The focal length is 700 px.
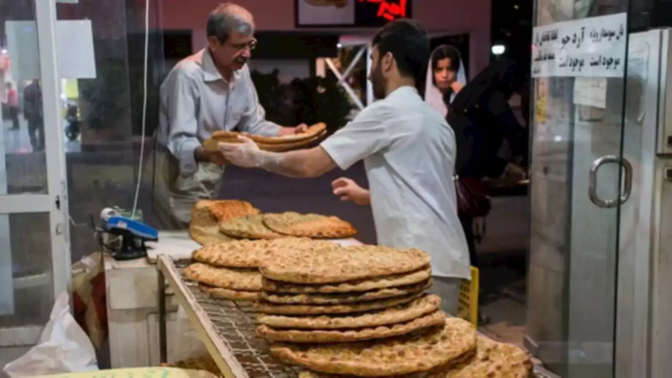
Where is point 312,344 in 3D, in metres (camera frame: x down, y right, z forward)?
(0.23, -0.03, 1.05)

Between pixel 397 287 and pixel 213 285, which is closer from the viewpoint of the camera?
pixel 397 287

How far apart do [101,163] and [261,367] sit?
2376 mm

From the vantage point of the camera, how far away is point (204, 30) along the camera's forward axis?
6617 millimetres

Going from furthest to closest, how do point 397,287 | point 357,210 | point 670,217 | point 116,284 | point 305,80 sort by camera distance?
1. point 305,80
2. point 357,210
3. point 670,217
4. point 116,284
5. point 397,287

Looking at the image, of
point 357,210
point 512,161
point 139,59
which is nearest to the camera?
point 139,59

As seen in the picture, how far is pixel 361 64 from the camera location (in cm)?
778

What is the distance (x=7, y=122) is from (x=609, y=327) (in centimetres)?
228

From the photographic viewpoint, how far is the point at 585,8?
8.81 feet

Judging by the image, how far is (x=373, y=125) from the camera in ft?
6.10

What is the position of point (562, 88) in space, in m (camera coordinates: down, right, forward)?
(-0.40, 0.91, 2.84)

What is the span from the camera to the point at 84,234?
9.25 ft

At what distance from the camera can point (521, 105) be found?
482cm

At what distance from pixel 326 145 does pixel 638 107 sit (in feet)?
3.75

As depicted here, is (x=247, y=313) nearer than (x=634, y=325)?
Yes

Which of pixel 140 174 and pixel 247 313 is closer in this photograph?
pixel 247 313

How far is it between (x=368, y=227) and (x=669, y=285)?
3.56 meters

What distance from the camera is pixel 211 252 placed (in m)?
1.53

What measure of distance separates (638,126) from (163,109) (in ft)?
5.53

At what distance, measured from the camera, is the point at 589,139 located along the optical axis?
2689 millimetres

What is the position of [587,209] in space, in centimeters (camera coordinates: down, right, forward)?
(8, 97, 272)

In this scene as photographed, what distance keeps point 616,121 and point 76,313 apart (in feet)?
6.29

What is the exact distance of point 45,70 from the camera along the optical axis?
2059 millimetres
